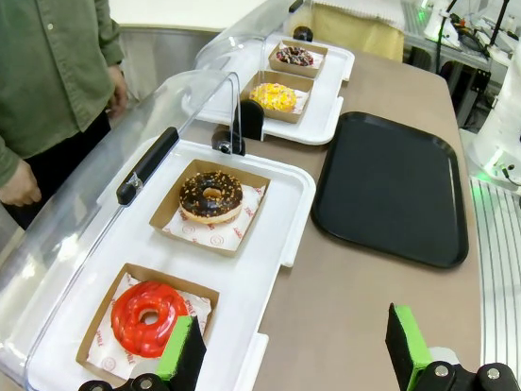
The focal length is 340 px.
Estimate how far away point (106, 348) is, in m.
0.354
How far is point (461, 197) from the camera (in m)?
0.566
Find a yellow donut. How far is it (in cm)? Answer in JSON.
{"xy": [273, 96], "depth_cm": 65.6}
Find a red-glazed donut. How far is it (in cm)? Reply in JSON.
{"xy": [141, 338], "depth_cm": 33.9}
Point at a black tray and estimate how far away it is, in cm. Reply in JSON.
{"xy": [391, 196], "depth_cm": 55.8}
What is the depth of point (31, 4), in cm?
40.9
